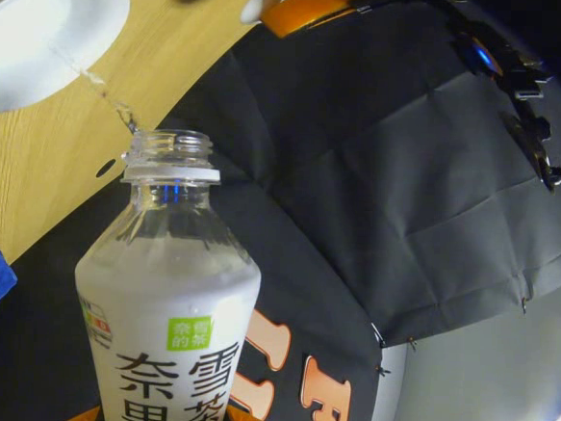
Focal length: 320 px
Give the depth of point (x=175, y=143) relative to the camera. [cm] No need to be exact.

9

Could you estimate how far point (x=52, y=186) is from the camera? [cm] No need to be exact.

34

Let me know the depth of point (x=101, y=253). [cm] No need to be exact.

7

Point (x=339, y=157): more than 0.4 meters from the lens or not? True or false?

True.

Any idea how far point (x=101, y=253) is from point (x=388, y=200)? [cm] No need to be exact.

91

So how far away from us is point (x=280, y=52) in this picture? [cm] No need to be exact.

74

